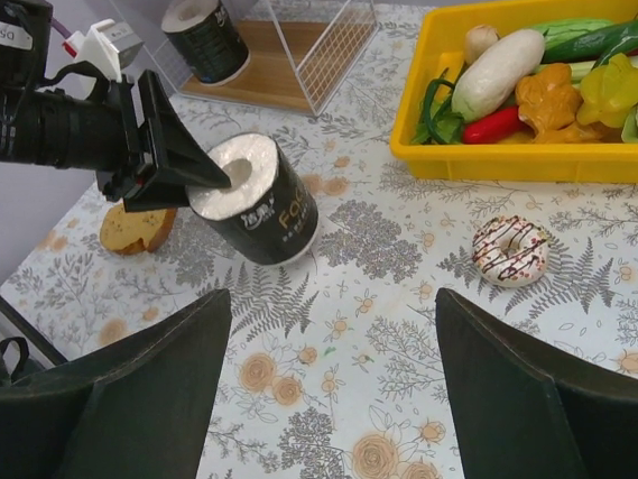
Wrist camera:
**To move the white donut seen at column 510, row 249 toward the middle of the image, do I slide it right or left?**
left

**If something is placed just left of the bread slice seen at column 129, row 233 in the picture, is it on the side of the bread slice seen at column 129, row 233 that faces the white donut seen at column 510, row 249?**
no

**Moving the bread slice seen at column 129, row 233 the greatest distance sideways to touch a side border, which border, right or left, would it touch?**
right

